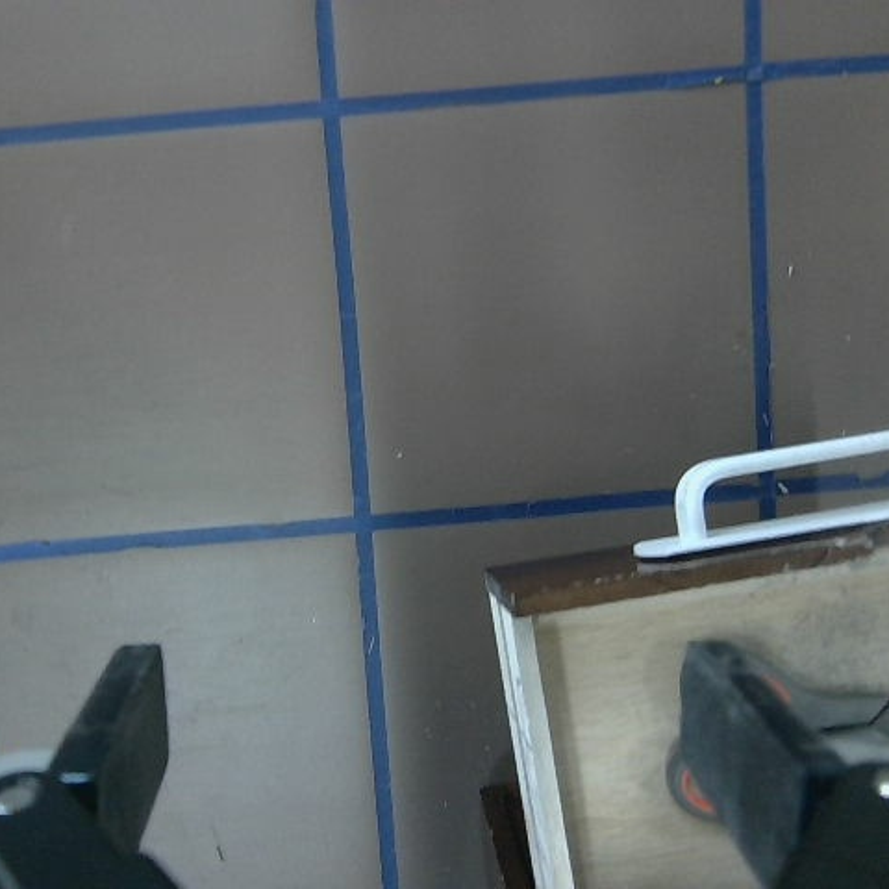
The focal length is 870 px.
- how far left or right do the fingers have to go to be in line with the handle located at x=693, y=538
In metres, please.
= 0.12 right
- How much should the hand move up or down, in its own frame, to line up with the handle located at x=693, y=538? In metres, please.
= 0.04 down
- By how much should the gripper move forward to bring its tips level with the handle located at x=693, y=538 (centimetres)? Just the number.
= 19
